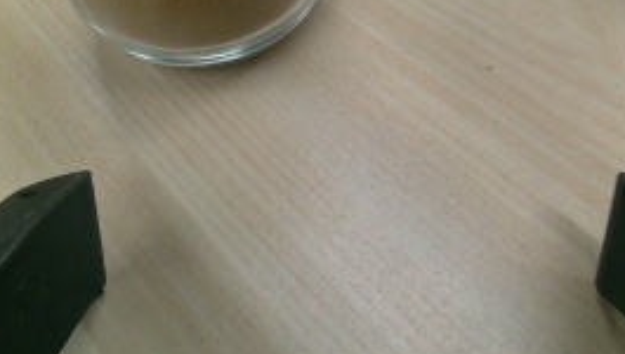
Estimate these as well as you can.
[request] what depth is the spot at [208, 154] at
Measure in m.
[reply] 0.147
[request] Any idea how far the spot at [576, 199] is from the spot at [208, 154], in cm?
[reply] 10.3
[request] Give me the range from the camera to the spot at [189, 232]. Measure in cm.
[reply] 13.7
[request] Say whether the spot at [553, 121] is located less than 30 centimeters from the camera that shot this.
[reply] yep
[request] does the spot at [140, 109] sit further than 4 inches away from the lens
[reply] yep
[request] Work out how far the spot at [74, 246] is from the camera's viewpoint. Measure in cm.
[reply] 8.5
